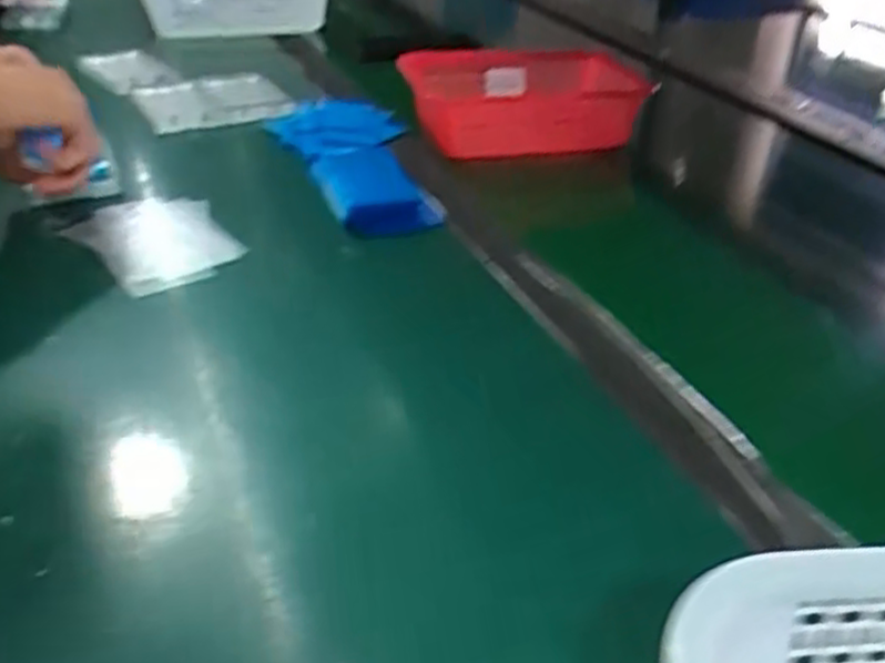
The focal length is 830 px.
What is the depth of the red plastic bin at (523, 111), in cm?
81.9
